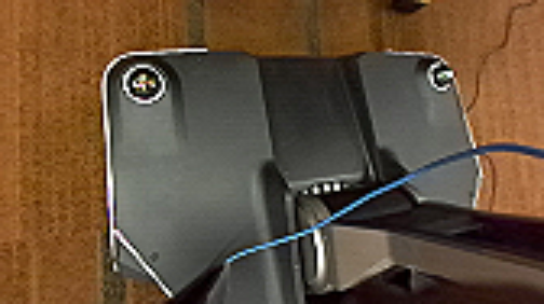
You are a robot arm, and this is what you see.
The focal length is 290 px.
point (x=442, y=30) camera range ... 0.99 m
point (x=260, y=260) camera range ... 0.39 m
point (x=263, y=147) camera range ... 0.44 m
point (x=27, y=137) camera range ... 0.60 m
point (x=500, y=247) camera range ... 0.20 m
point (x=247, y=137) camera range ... 0.44 m
